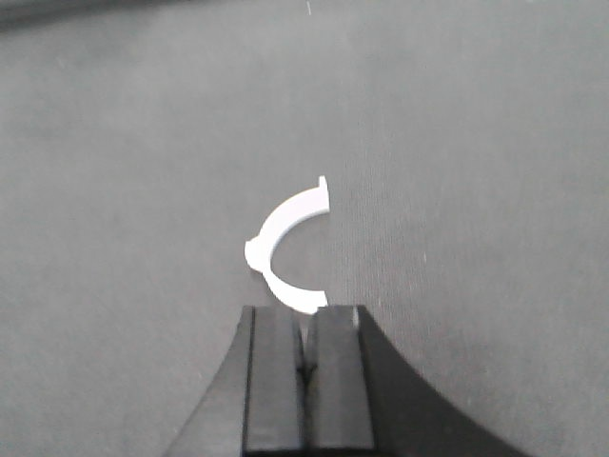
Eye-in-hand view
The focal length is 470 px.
Tell me how far into the scene pixel (482, 139) sits, measured from the camera.
=> around 46.6 centimeters
From the camera, how far is pixel (353, 281)?
=> around 39.3 centimeters
If you measured straight from pixel (490, 137) to pixel (591, 379) with a ruler, what would you get?
=> around 24.2 centimeters
Note to self: check how much farther pixel (591, 379) is from the camera than pixel (335, 324).
=> around 20.0 centimeters
